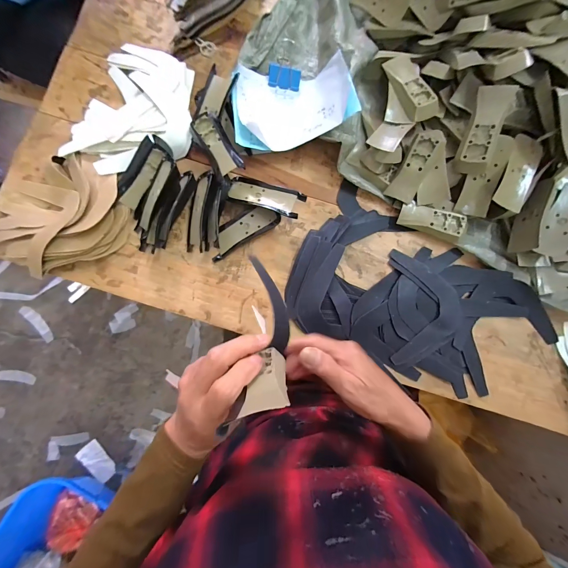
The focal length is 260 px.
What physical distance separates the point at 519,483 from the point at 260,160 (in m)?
1.25

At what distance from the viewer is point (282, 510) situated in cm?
19.9

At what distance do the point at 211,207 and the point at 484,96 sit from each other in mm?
405

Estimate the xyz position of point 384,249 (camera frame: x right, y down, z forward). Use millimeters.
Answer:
(159, -55, 415)

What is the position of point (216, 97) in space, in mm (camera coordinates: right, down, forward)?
(-102, -281, 396)

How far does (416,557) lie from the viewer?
6.29 inches

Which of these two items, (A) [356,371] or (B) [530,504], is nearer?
(A) [356,371]

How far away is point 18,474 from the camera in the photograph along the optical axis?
0.98 meters

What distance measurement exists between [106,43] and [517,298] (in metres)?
0.77

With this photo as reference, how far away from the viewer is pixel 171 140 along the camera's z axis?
388 mm

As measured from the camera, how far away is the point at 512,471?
0.87 metres

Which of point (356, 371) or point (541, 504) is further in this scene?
point (541, 504)

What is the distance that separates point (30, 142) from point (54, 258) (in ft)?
0.67

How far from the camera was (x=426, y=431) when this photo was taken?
25.9 cm

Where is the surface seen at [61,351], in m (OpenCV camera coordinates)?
(-0.870, 0.262, 1.029)

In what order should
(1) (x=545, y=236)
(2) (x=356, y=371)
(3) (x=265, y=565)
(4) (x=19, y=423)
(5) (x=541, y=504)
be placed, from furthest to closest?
(4) (x=19, y=423), (5) (x=541, y=504), (1) (x=545, y=236), (2) (x=356, y=371), (3) (x=265, y=565)

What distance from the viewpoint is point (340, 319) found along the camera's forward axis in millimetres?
383

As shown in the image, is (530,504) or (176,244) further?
(530,504)

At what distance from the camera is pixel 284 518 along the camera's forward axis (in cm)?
19.4

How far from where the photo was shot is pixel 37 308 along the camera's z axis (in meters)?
1.05

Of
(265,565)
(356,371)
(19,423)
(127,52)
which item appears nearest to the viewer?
(265,565)

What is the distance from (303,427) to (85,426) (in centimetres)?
108.9

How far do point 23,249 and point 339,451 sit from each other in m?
0.48
